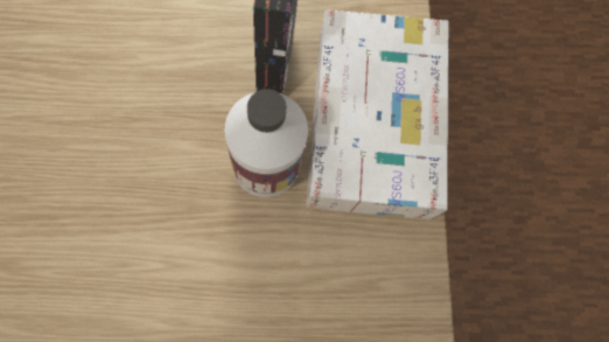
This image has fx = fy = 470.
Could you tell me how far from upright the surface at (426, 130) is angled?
90 deg

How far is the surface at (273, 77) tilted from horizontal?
90 deg

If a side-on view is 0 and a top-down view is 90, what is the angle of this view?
73 deg

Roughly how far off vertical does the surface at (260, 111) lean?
90 deg

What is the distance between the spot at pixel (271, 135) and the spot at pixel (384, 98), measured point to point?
6 inches

